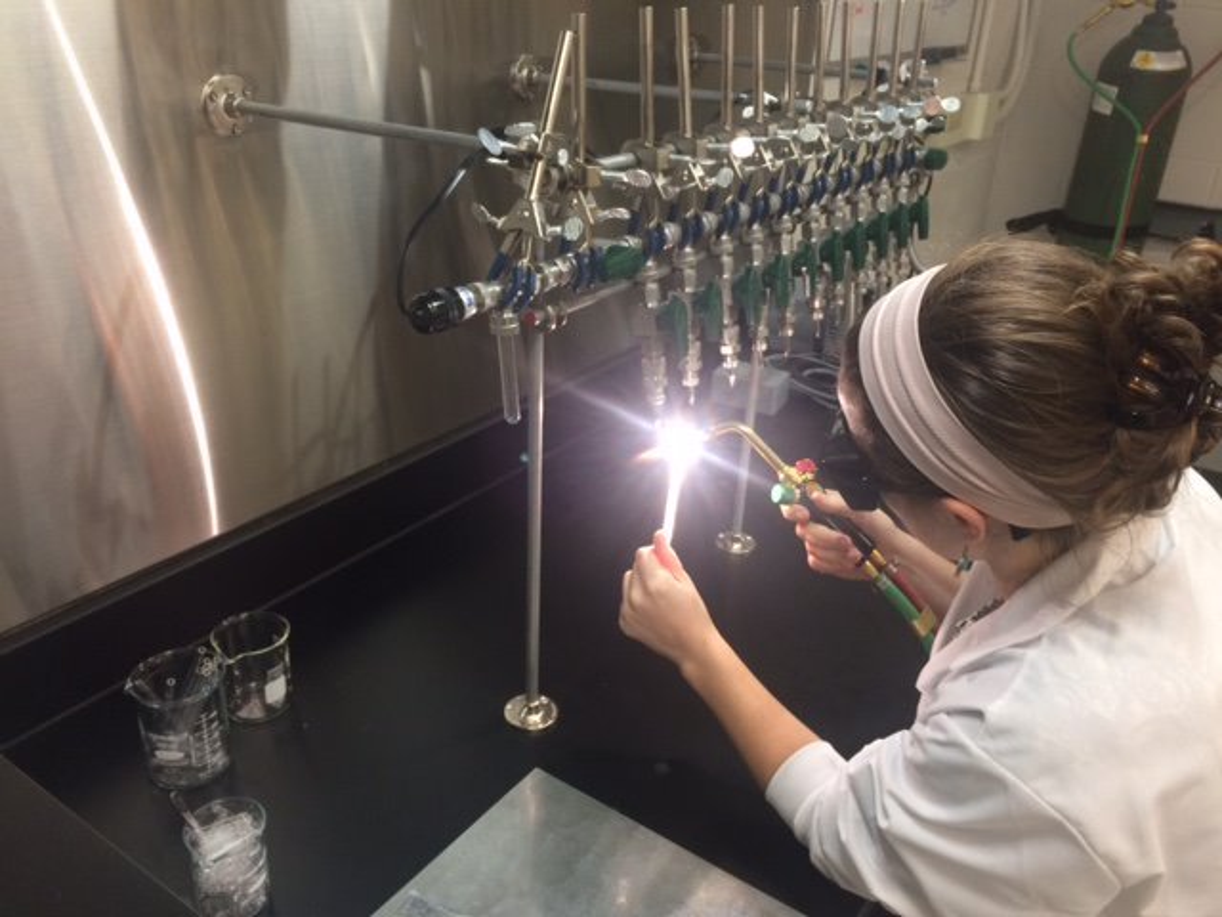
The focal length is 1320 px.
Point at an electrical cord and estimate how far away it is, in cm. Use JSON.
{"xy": [430, 213], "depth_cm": 117.6}
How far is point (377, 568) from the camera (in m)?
1.249
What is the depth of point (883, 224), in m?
1.241
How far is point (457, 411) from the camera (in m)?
1.317
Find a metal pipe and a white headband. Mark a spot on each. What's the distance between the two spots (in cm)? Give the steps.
Metal pipe: at (388, 127), depth: about 94.5 cm
White headband: at (936, 417), depth: about 75.9 cm
Offset in the image plane: about 40.8 cm
Depth offset = 94.5 - 75.9 = 18.6 cm
Total distance = sqrt(offset in the image plane^2 + depth offset^2) = sqrt(40.8^2 + 18.6^2) = 44.8 cm
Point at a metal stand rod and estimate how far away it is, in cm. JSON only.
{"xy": [531, 700], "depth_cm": 107.1}
